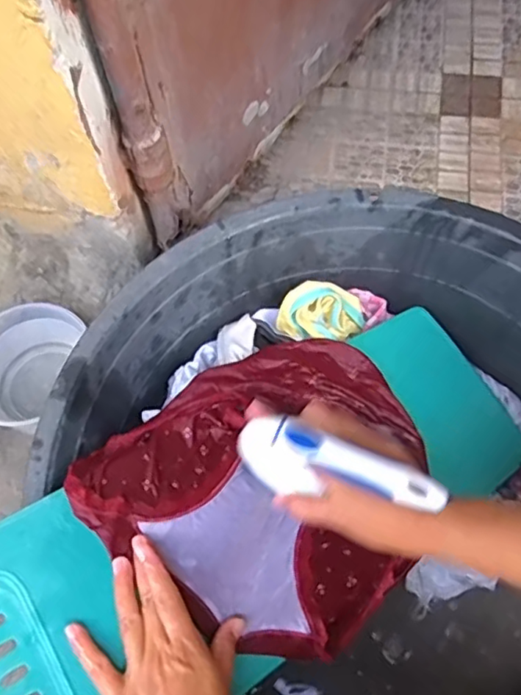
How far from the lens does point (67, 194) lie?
0.645 m

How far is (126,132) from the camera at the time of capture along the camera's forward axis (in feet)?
1.987

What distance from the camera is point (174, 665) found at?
384mm

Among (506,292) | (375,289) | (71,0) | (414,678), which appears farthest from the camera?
(375,289)

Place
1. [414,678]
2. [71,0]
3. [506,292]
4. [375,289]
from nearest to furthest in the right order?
[71,0], [414,678], [506,292], [375,289]

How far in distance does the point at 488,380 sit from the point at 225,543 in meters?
0.354

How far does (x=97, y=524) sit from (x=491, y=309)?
0.448 meters

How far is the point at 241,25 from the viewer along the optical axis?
67.5 cm

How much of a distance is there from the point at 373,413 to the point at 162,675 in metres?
0.292

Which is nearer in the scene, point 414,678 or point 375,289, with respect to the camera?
point 414,678

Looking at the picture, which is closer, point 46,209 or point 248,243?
point 248,243

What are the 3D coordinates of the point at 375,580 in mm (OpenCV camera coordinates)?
(94, 191, 489)

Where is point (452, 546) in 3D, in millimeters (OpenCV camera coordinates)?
(126, 131, 393)

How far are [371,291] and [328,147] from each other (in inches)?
14.29

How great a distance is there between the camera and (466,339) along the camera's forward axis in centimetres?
66.9

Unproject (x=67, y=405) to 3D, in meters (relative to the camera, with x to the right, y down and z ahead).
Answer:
(-0.170, 0.051, 0.515)

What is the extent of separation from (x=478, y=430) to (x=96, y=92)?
52.7cm

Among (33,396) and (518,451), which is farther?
(33,396)

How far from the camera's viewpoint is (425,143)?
35.90 inches

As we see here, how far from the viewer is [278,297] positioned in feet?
2.181

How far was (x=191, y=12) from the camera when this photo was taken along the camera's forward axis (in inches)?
22.87

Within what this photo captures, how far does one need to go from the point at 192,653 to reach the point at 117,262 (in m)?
0.486

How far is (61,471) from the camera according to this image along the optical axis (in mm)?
496
